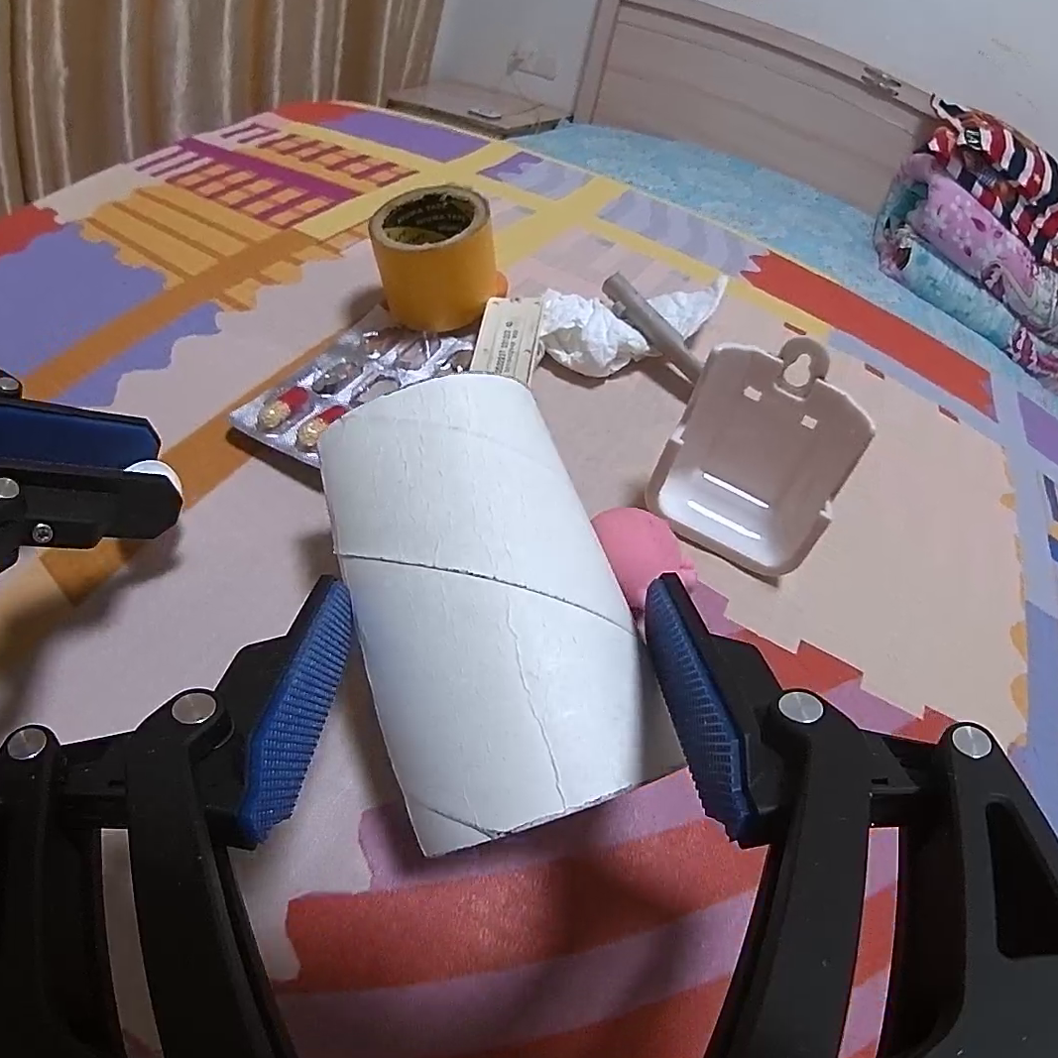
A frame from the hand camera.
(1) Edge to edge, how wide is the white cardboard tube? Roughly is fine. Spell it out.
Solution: five centimetres
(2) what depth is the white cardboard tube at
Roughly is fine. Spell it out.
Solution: ten centimetres
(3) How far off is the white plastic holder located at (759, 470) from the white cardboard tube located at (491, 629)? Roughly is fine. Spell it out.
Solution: eleven centimetres
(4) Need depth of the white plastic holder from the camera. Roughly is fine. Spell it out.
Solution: eighteen centimetres
